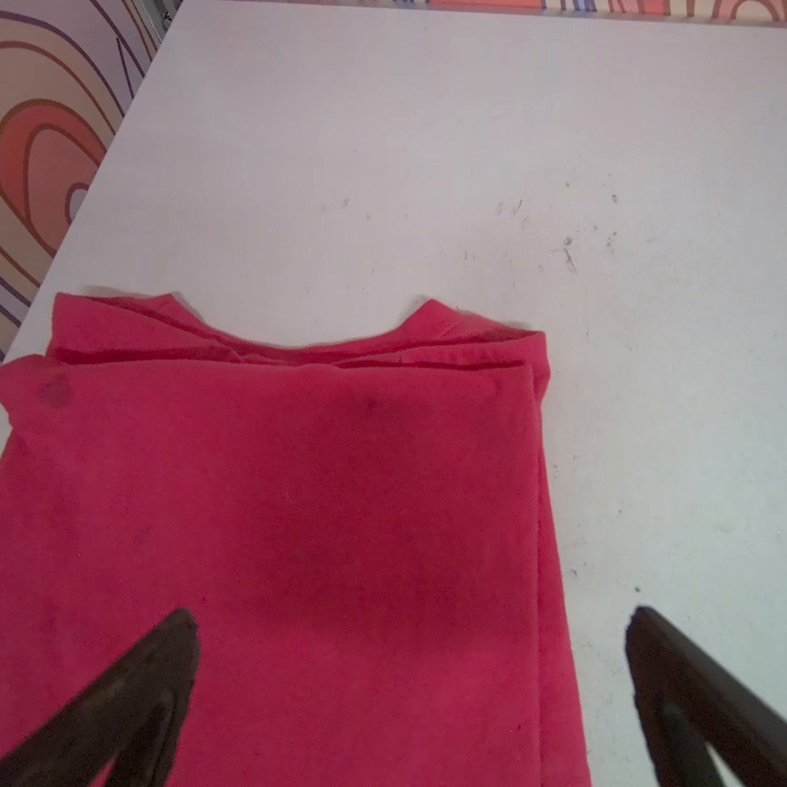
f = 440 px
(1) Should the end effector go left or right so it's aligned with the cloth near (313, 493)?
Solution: left
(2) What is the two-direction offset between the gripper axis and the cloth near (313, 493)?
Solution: left 0.042 m; down 0.045 m
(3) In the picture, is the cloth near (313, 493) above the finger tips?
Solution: yes
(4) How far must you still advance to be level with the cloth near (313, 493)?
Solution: 0.102 m
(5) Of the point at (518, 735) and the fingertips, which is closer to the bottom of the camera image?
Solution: the point at (518, 735)
